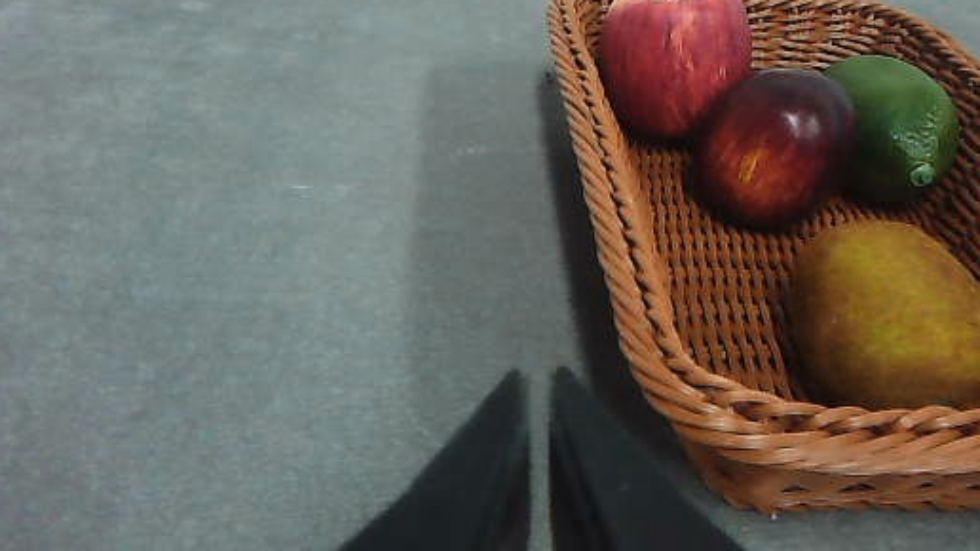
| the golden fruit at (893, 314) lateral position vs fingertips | right: 10.4 centimetres |
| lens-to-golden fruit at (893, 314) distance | 25.9 centimetres |
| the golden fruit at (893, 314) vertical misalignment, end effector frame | down: 5.5 centimetres |
